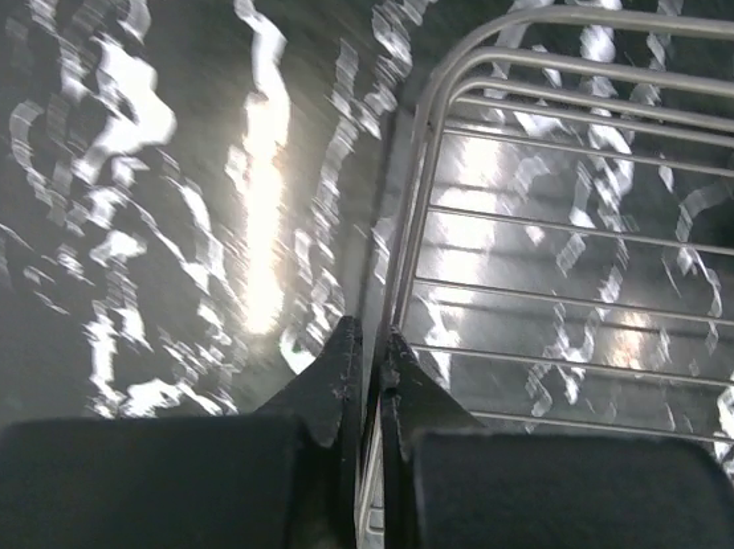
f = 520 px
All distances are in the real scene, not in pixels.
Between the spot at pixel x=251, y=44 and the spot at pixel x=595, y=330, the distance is 19.5cm.
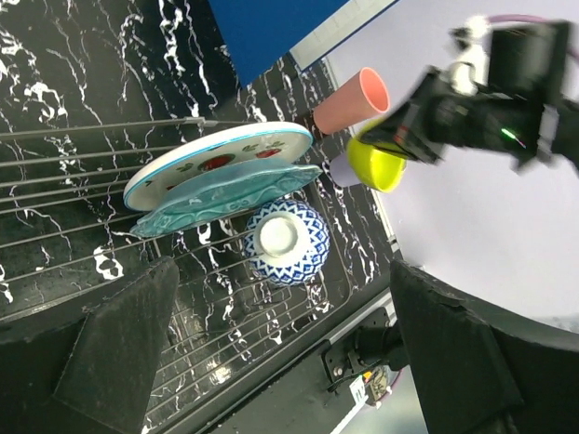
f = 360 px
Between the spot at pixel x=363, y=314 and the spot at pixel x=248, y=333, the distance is 25.9cm.
